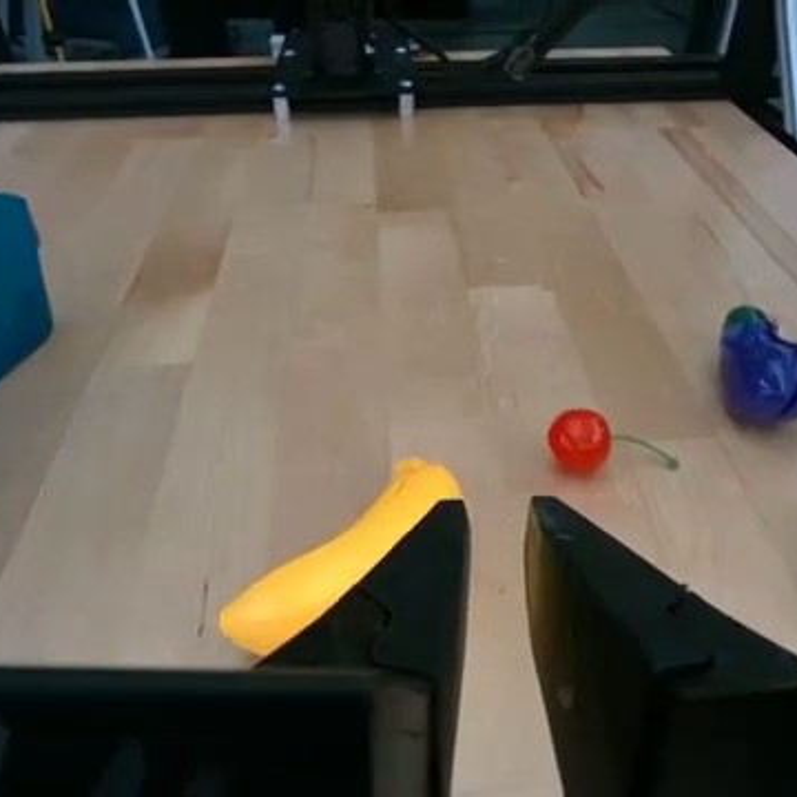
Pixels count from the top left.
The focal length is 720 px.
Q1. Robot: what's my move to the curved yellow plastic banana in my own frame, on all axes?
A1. left 5.1 centimetres, down 7.1 centimetres, forward 8.6 centimetres

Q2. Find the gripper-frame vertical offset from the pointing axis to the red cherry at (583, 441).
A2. down 5.3 centimetres

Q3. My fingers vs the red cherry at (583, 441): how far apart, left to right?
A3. right 4.7 centimetres

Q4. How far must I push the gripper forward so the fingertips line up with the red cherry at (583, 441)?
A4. approximately 16.2 centimetres

